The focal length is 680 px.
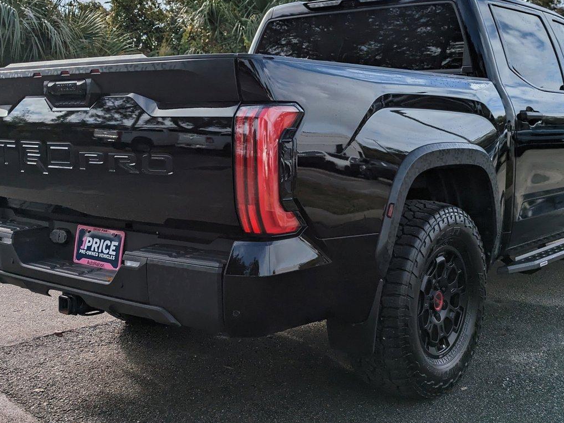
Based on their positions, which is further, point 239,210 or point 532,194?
point 532,194

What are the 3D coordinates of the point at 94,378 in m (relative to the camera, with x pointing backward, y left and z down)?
(-3.37, 0.91, 0.81)

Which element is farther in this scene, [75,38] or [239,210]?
[75,38]

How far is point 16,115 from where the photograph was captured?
3.10 m

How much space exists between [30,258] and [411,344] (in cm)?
172

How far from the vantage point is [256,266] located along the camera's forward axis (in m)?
2.33

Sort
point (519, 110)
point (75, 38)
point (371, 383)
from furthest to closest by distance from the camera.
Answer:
point (75, 38) > point (519, 110) > point (371, 383)

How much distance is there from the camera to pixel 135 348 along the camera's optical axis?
379 centimetres

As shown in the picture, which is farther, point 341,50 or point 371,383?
point 341,50

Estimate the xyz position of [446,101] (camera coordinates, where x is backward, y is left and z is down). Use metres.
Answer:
(-3.12, -0.77, -0.52)

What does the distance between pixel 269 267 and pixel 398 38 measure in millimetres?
2089

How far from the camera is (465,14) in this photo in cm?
364

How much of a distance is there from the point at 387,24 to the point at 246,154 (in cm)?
199

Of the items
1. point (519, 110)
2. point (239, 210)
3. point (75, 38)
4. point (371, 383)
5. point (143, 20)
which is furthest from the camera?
point (143, 20)

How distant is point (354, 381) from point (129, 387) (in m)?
1.07

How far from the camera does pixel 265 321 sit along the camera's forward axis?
7.95ft

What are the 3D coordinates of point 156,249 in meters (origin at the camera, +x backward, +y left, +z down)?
(-2.60, 0.48, 0.14)

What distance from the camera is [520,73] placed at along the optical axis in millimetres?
3889

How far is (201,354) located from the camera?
145 inches

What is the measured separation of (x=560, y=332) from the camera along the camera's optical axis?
13.2 feet

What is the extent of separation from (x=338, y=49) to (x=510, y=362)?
207 centimetres

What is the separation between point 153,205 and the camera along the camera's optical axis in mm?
2625

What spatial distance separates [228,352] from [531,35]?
2.67 meters
